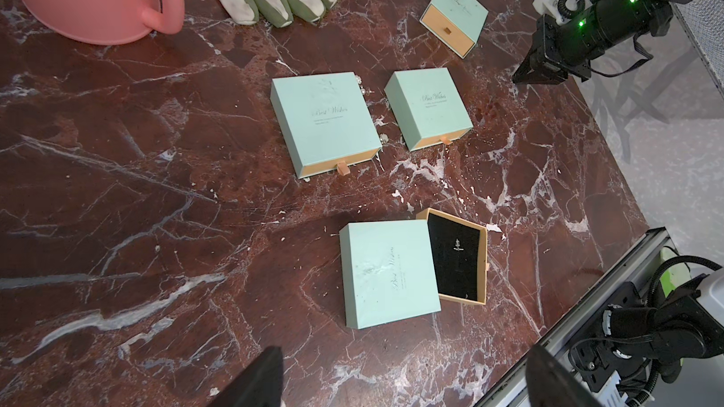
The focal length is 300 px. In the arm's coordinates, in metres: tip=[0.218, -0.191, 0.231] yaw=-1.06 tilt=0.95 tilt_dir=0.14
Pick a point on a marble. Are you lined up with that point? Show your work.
Marble: at (158, 240)
Going straight down, the gripper lands at: (295, 336)
Error right in the picture ≈ -0.121 m
Error up in the picture ≈ 0.071 m
Picture right, in the arm's axes = (cos(yaw), sin(yaw)) = (cos(-1.06), sin(-1.06)) = (0.489, -0.872)
Picture up, in the arm's axes = (-sin(yaw), cos(yaw)) = (0.872, 0.489)
Move = error right × picture right + error up × picture up = -0.121 × (0.489, -0.872) + 0.071 × (0.872, 0.489) = (0.003, 0.140) m
Goal = tip + move = (0.218, -0.191) + (0.003, 0.140) = (0.221, -0.051) m
Distance to move = √(0.003² + 0.140²) = 0.140 m
Lined up (within 0.02 m)? 0.140 ≥ 0.02, so no
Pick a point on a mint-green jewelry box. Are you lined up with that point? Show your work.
Mint-green jewelry box: at (386, 255)
Going straight down, the gripper lands at: (295, 336)
Error right in the picture ≈ 0.074 m
Error up in the picture ≈ 0.070 m
Picture right, in the arm's axes = (cos(yaw), sin(yaw)) = (cos(-1.06), sin(-1.06)) = (0.489, -0.872)
Picture up, in the arm's axes = (-sin(yaw), cos(yaw)) = (0.872, 0.489)
Move = error right × picture right + error up × picture up = 0.074 × (0.489, -0.872) + 0.070 × (0.872, 0.489) = (0.097, -0.030) m
Goal = tip + move = (0.218, -0.191) + (0.097, -0.030) = (0.315, -0.221) m
Distance to move = √(0.097² + (-0.030)²) = 0.102 m
Lined up (within 0.02 m)? 0.102 ≥ 0.02, so no
